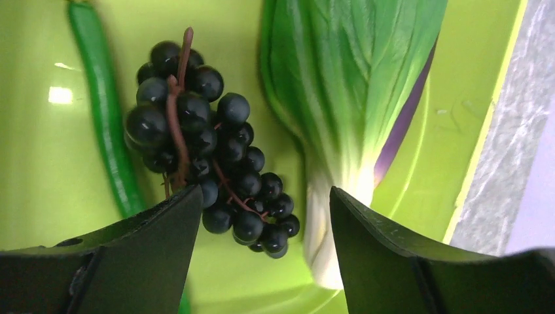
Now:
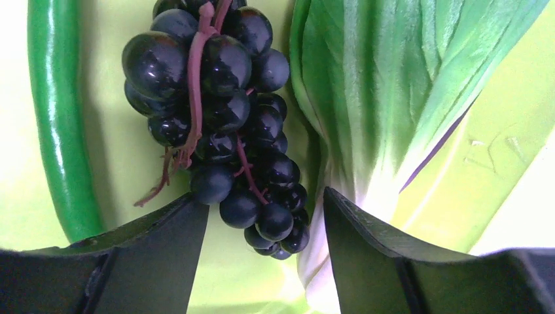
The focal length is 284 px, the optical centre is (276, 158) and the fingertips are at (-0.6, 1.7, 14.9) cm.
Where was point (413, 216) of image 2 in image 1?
[405, 186]
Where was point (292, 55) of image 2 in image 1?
[265, 80]
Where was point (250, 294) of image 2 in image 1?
[269, 283]
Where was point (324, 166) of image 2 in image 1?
[307, 162]
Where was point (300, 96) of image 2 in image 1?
[278, 110]
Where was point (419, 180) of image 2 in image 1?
[402, 153]
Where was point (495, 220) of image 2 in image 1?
[471, 171]
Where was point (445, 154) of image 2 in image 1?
[419, 126]
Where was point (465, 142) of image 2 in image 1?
[433, 112]
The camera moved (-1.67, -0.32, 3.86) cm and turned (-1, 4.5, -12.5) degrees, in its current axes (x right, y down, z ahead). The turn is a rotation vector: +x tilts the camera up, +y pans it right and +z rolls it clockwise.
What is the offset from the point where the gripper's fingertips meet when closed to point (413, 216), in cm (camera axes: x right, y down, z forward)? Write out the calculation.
Match in image 1: (405, 186)
Lens distortion: small
Corrected for the turn = (405, 186) rotated by (1, -4.5, 12.5) degrees = (371, 204)
Parallax in x = 371 − 413 = -42 px
Pixels from centre = 371 − 276 = 95 px
Depth = (focal length × move right − pixels from centre × move ahead) / parallax = (284 × (-1.67) − 95 × 3.86) / (-42) = (-474.28 − 366.7) / (-42) = -840.98 / (-42) = 20.0 cm
Right of the camera = (x − centre x) × depth / focal length = (413 − 276) × 20.0 / 284 = 9.6 cm
Down from the camera = (y − centre y) × depth / focal length = (216 − 158) × 20.0 / 284 = 4.1 cm
Offset = (right, down, depth) − fingertips = (9.6, 4.1, 20.0) − (-0.6, 1.7, 14.9) = (10.2, 2.4, 5.1) cm
If I closed now, would that point be between the fingertips? no
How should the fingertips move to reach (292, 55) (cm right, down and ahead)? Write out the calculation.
Match in image 1: (265, 80)
Lens distortion: small
Corrected for the turn = (265, 80) rotated by (1, -4.5, 12.5) degrees = (261, 71)
Parallax in x = 261 − 292 = -31 px
Pixels from centre = 261 − 276 = -15 px
Depth = (focal length × move right − pixels from centre × move ahead) / parallax = (284 × (-1.67) − (-15) × 3.86) / (-31) = (-474.28 − (-57.9)) / (-31) = -416.38 / (-31) = 13.4 cm
Right of the camera = (x − centre x) × depth / focal length = (292 − 276) × 13.4 / 284 = 0.8 cm
Down from the camera = (y − centre y) × depth / focal length = (55 − 158) × 13.4 / 284 = -4.9 cm
Offset = (right, down, depth) − fingertips = (0.8, -4.9, 13.4) − (-0.6, 1.7, 14.9) = (1.4, -6.6, -1.5) cm
If I closed now, would that point be between the fingertips? no
